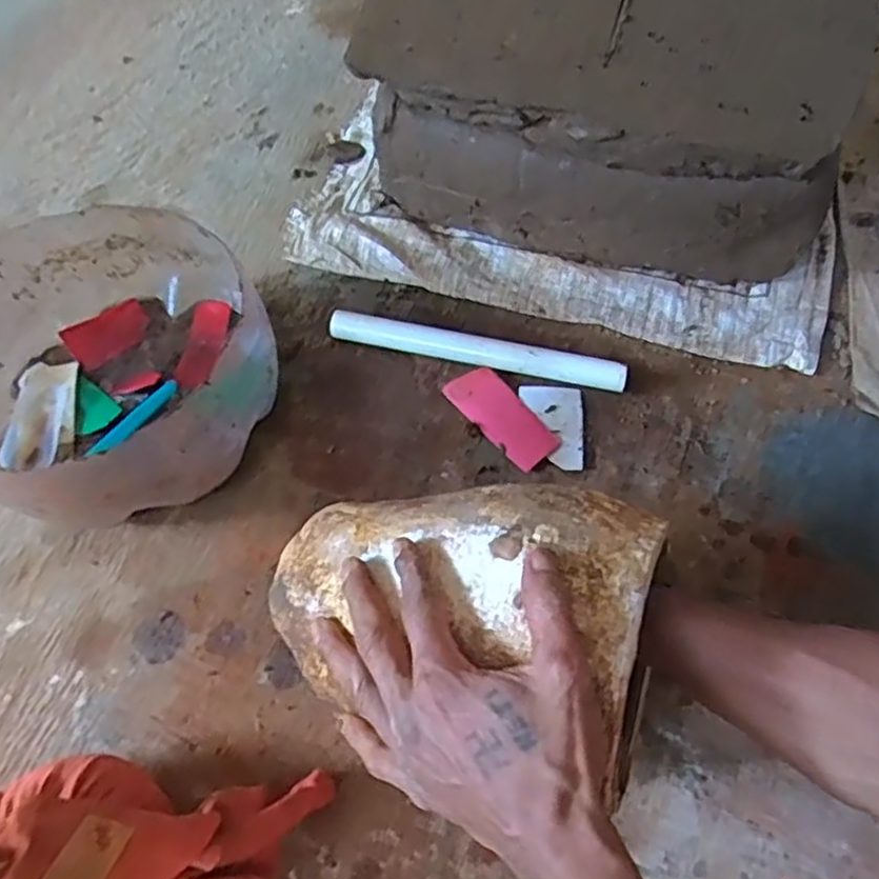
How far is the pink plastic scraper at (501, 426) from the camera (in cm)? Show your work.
Edge pixels: (460, 375), (545, 459)
Real size ≈ 10.2 cm
Apparent size = √((545 − 460)² + (459 − 375)²) = 120 px
Focal length ≈ 720 px
Depth = focal length × real size / apparent size = 720 × 10.2 / 120 = 61.2 cm
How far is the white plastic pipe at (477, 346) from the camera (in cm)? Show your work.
Edge pixels: (328, 322), (626, 379)
Real size ≈ 27.0 cm
Apparent size = √((626 − 328)² + (379 − 322)²) = 303 px
Depth = focal length × real size / apparent size = 720 × 27.0 / 303 = 64.2 cm
